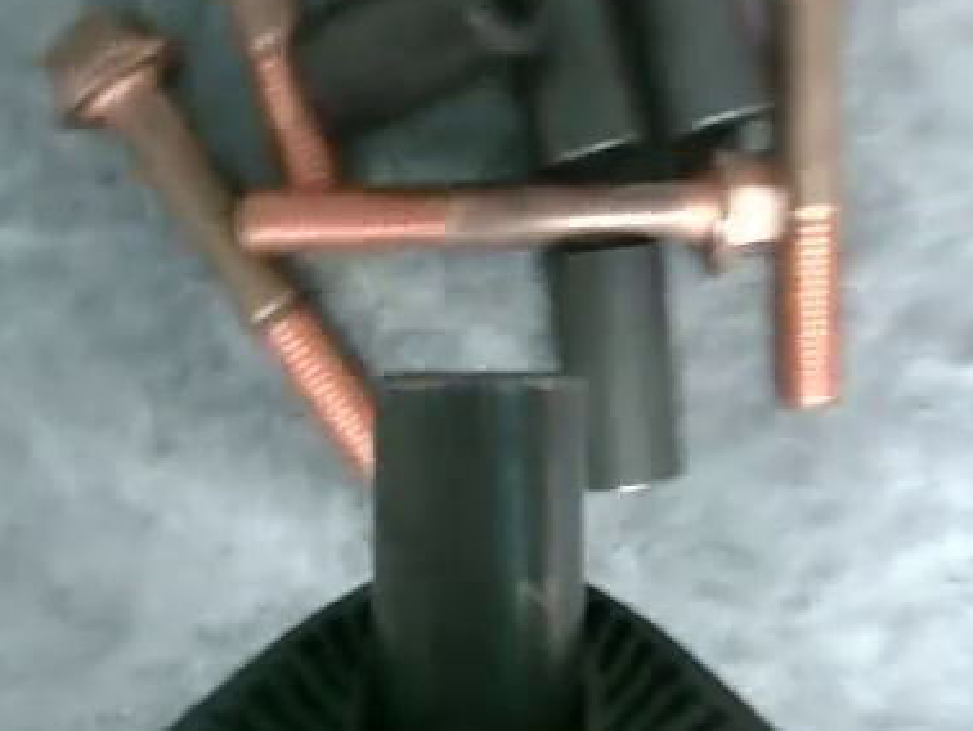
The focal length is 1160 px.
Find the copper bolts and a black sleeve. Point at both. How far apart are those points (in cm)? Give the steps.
Copper bolts: pixel (505, 222), depth ≈ 16.3 cm
Black sleeve: pixel (480, 505), depth ≈ 10.5 cm
Gap in the image plane ≈ 3.3 cm
Depth gap = 16.3 − 10.5 = 5.8 cm
Straight-line distance = √(gap in the image plane² + depth gap²) = √(3.3² + 5.8²) = 6.7 cm
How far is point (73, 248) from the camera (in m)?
0.17
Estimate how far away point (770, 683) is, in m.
0.18
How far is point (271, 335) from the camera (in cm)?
16.6
